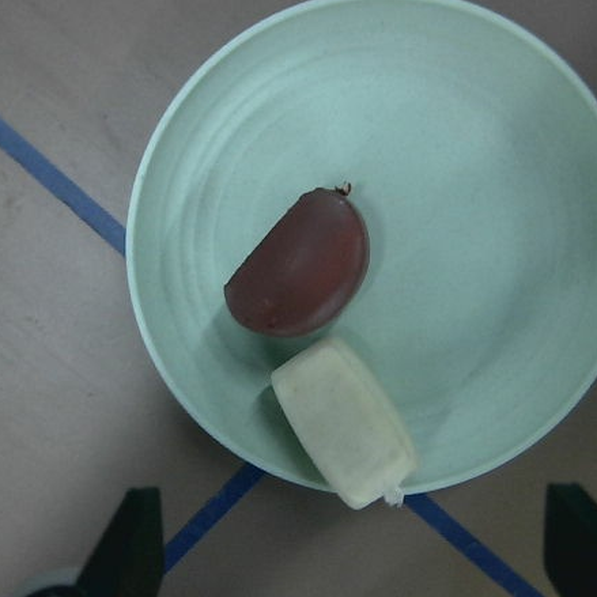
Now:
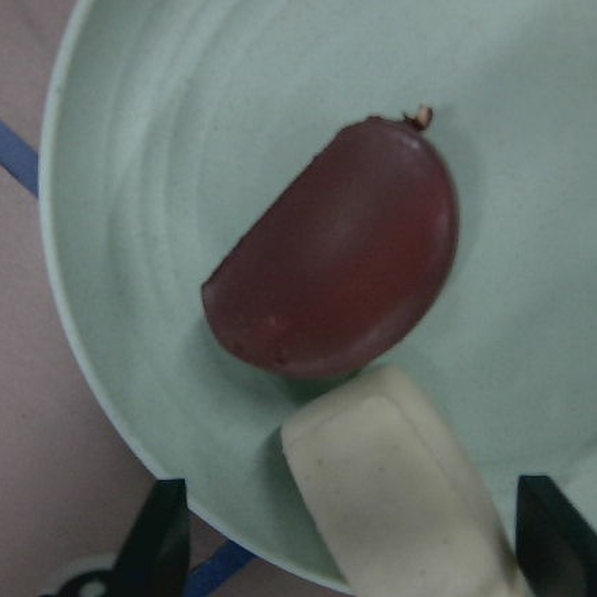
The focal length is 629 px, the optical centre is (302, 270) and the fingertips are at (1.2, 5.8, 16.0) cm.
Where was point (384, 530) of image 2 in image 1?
[334, 426]
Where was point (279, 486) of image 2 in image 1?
[268, 424]
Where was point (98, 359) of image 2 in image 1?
[156, 340]
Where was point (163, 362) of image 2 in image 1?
[193, 345]
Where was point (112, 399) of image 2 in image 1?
[164, 365]
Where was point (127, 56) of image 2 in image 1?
[177, 157]
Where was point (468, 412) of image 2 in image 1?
[386, 370]
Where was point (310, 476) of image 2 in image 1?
[290, 398]
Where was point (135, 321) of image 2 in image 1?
[175, 318]
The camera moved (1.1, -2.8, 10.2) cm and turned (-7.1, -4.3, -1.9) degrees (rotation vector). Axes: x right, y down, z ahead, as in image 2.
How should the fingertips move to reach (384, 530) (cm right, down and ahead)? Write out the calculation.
Match in image 1: (334, 426)
Lens distortion: small
With the camera's turn undone = (334, 426) rotated by (7.1, 4.3, 1.9) degrees = (377, 348)
Disparity in y = 348 - 530 = -182 px
Pixels from centre = 348 - 270 = 78 px
Depth = (focal length · move down - pixels from centre · move ahead) / disparity = (629 · (-2.8) - 78 · 10.2) / (-182) = (-1761.2 - 795.6) / (-182) = -2556.8 / (-182) = 14.0 cm
Right of the camera = (x - centre x) · depth / focal length = (384 - 302) · 14.0 / 629 = 1.8 cm
Down from the camera = (y - centre y) · depth / focal length = (530 - 270) · 14.0 / 629 = 5.8 cm
Offset = (right, down, depth) - fingertips = (1.8, 5.8, 14.0) - (1.2, 5.8, 16.0) = (0.6, 0.0, -2.0) cm
Between the fingers? yes
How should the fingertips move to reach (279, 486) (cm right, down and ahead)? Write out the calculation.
Match in image 1: (268, 424)
Lens distortion: small
With the camera's turn undone = (268, 424) rotated by (7.1, 4.3, 1.9) degrees = (312, 343)
Disparity in y = 343 - 486 = -143 px
Pixels from centre = 343 - 270 = 73 px
Depth = (focal length · move down - pixels from centre · move ahead) / disparity = (629 · (-2.8) - 73 · 10.2) / (-143) = (-1761.2 - 744.6) / (-143) = -2505.8 / (-143) = 17.5 cm
Right of the camera = (x - centre x) · depth / focal length = (279 - 302) · 17.5 / 629 = -0.6 cm
Down from the camera = (y - centre y) · depth / focal length = (486 - 270) · 17.5 / 629 = 6.0 cm
Offset = (right, down, depth) - fingertips = (-0.6, 6.0, 17.5) - (1.2, 5.8, 16.0) = (-1.8, 0.2, 1.5) cm
Between the fingers? maybe
